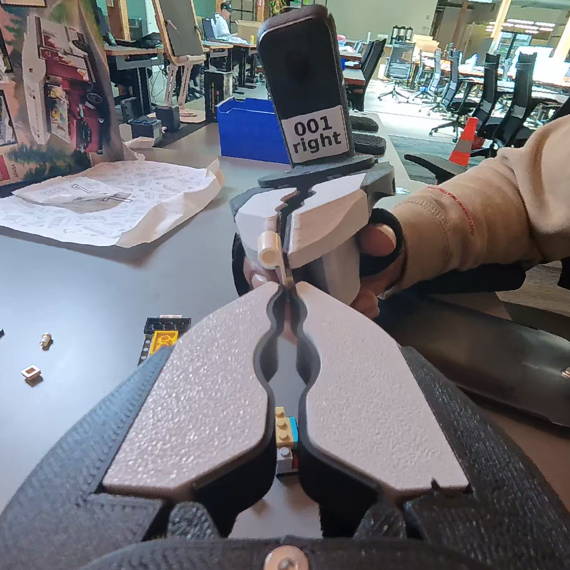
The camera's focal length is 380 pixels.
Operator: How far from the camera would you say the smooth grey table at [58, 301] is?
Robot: About 31.3 cm.
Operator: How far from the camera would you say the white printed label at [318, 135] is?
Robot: About 25.1 cm.
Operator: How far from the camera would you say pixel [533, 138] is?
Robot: About 35.1 cm.
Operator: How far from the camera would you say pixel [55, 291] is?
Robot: About 32.4 cm.
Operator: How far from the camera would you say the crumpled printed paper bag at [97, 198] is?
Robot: About 49.1 cm.
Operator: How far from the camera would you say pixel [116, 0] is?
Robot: About 459.7 cm.
